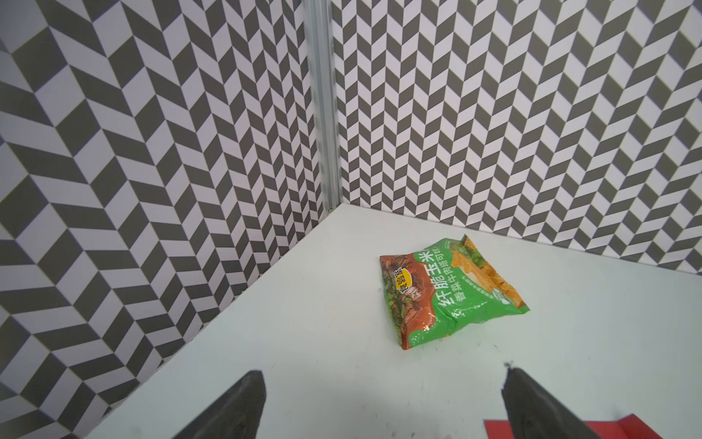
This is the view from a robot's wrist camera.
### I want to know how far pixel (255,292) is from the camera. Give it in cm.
around 31.3 centimetres

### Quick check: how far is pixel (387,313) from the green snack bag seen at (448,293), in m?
around 0.076 metres

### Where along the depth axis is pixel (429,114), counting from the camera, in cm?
around 40.4 centimetres

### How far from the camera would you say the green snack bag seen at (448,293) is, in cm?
around 26.5 centimetres

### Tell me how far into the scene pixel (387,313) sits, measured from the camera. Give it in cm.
around 29.5 centimetres

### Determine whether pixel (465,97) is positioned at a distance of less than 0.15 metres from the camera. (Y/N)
N

